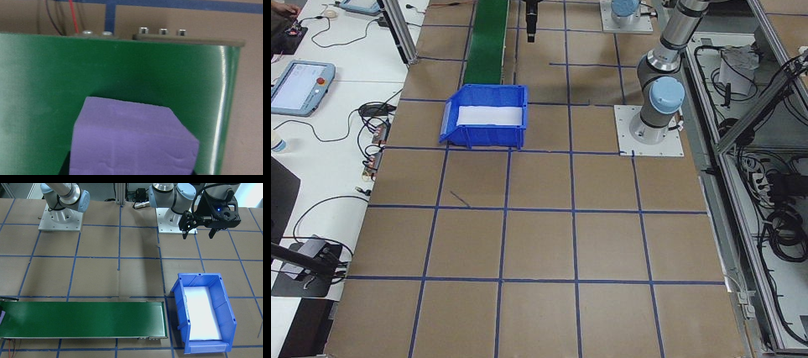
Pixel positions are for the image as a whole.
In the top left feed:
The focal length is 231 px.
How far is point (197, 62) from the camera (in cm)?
17.0
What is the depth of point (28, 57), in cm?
16.7
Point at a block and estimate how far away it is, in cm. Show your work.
Position in the image: (130, 152)
Opposite edges: (71, 146), (198, 146)
Apparent size = 198 − 71 = 127 px
Real size ≈ 6.6 cm
Distance = focal length × real size / apparent size = 231 × 6.6 / 127 = 12.0 cm
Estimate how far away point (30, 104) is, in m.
0.17
